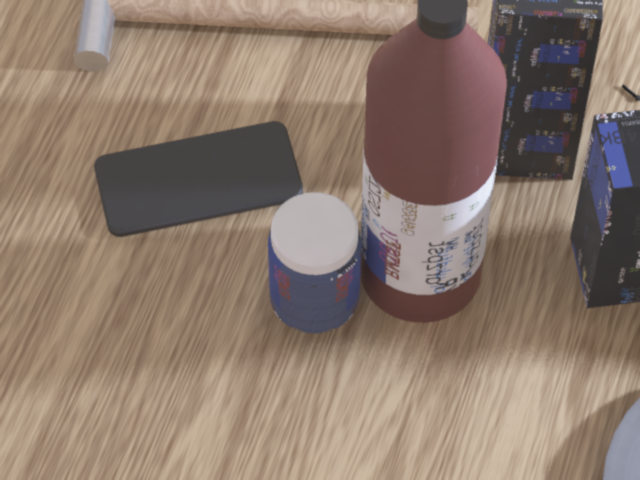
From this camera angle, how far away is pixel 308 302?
1464 mm

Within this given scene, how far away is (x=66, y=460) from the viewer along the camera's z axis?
1455 millimetres

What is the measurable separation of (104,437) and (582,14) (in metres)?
0.433

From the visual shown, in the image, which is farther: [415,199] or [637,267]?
[637,267]

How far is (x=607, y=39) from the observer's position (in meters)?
1.643

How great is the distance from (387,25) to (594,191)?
0.262 m

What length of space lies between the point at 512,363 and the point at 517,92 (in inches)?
7.47

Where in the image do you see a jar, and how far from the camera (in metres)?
(314,262), 1.427 metres

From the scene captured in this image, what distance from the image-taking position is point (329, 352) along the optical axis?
59.03 inches

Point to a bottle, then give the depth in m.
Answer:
[429, 163], 1.338 m

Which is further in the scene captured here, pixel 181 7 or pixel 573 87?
pixel 181 7

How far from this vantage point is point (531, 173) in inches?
61.85

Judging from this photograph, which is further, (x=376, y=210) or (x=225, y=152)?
(x=225, y=152)

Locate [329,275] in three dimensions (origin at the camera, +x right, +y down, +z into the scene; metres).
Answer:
(0.006, 0.024, 1.441)

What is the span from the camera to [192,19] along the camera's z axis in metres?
1.633

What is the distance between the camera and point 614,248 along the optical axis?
57.08 inches

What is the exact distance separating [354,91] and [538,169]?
156mm

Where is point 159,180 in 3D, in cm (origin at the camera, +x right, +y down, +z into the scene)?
(-11.8, -4.4, 156.5)

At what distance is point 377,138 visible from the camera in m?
1.348
